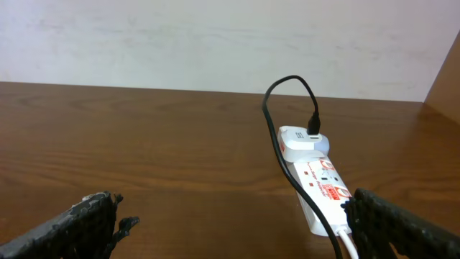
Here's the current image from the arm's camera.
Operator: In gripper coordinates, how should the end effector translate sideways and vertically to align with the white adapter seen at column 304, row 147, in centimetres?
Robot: 10.7 centimetres to the right and 9.2 centimetres down.
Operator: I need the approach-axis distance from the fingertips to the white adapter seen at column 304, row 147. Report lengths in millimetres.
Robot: Approximately 219 millimetres.
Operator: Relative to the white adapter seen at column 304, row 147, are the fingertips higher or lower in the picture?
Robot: Lower.
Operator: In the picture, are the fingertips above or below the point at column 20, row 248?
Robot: Above.
